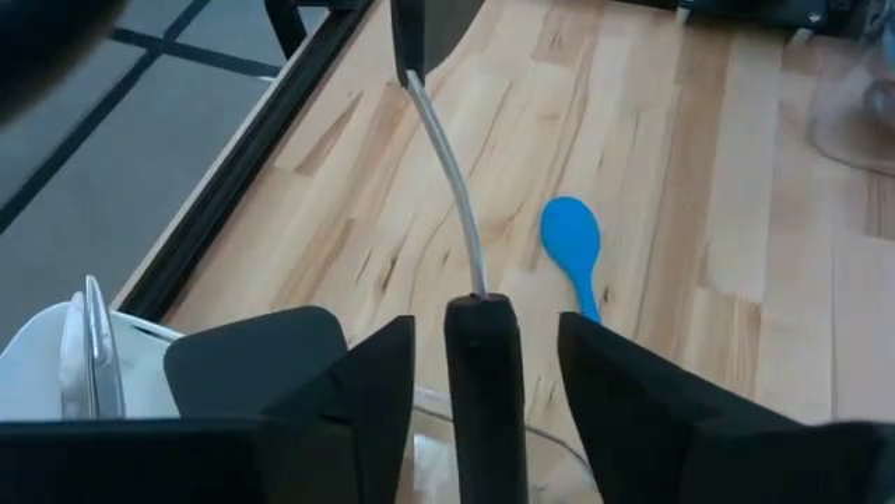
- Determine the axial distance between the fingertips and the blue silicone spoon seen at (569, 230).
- About 0.234 meters along the axis.
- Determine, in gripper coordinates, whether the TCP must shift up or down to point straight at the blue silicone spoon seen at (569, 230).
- It's down.
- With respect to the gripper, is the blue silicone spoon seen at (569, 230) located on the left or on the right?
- That's right.
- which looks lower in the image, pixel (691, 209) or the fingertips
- The fingertips are lower in the image.
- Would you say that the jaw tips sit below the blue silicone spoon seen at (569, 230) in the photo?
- Yes.
